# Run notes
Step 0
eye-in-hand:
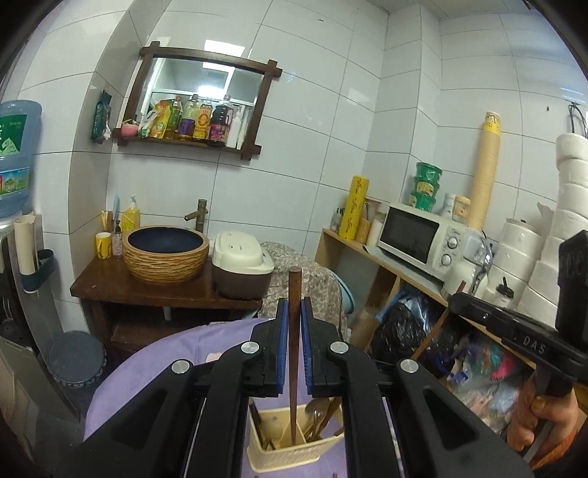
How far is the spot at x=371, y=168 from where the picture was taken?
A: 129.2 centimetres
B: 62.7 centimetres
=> A: 129.2 centimetres
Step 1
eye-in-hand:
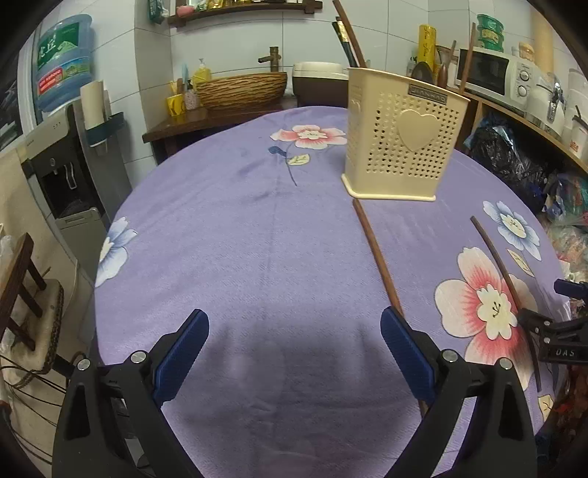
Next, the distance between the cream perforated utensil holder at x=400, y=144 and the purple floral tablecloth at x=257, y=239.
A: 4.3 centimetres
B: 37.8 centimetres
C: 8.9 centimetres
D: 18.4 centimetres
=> D: 18.4 centimetres
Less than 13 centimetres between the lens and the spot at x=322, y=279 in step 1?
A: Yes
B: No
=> B: No
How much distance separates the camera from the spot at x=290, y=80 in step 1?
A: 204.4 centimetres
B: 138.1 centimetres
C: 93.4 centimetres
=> C: 93.4 centimetres
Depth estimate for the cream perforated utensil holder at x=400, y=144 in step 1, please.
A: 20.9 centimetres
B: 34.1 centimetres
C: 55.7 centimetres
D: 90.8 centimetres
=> A: 20.9 centimetres
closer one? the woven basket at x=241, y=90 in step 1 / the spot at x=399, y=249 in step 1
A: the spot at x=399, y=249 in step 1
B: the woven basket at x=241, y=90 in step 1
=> A: the spot at x=399, y=249 in step 1
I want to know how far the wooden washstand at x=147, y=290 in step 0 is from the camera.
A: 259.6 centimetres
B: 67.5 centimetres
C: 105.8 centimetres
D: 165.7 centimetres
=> B: 67.5 centimetres
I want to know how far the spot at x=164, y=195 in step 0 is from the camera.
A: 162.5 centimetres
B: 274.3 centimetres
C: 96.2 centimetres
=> C: 96.2 centimetres
